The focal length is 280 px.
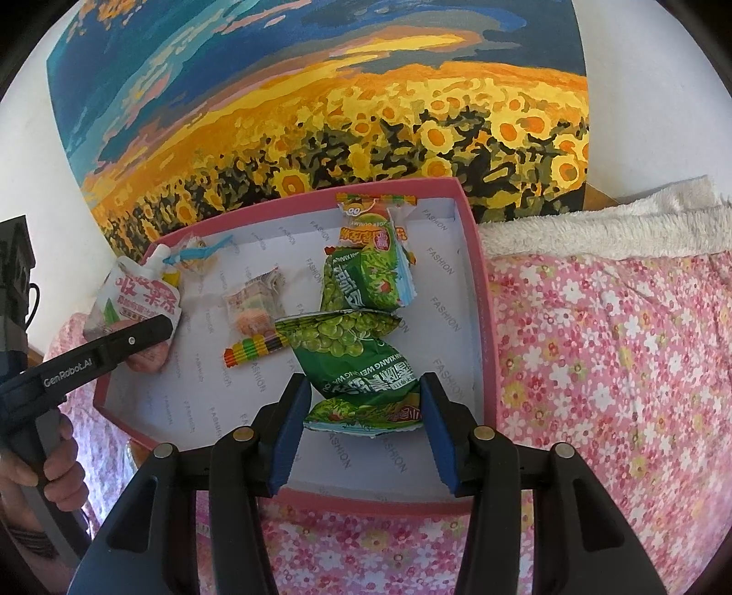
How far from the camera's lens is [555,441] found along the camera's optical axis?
9.8 cm

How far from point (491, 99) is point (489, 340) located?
0.469 ft

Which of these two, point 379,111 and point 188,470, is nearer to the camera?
point 188,470

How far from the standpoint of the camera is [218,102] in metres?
0.136

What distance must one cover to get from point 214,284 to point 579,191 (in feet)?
0.953

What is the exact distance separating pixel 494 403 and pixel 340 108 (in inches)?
6.97

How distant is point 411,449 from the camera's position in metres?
0.115

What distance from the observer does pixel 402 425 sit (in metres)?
0.109

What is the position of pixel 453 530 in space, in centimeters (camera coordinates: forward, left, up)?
(9.2, -3.9, -10.0)

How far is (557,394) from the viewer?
10.8 centimetres

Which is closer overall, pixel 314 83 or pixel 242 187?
pixel 314 83

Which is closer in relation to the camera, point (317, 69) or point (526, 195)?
point (317, 69)

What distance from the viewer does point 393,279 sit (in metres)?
0.119

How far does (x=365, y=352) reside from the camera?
11.7 cm

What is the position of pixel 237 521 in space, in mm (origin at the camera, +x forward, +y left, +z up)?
(43, 28, -47)

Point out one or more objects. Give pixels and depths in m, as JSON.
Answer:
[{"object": "pink-rimmed box", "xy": [486, 293], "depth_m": 0.111}, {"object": "pink box", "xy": [486, 320], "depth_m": 0.110}]

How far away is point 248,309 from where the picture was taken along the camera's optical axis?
152 mm

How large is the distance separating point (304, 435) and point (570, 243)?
18.8 cm
